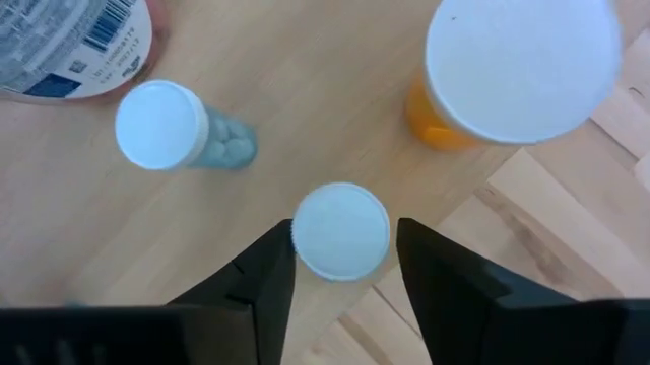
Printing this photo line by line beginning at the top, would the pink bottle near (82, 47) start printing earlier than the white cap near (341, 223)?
yes
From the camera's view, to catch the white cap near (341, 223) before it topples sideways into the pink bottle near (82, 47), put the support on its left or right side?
left
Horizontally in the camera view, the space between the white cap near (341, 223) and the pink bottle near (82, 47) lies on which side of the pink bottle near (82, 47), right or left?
right
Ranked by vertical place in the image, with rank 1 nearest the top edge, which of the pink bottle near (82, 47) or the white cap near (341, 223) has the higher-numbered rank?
the white cap
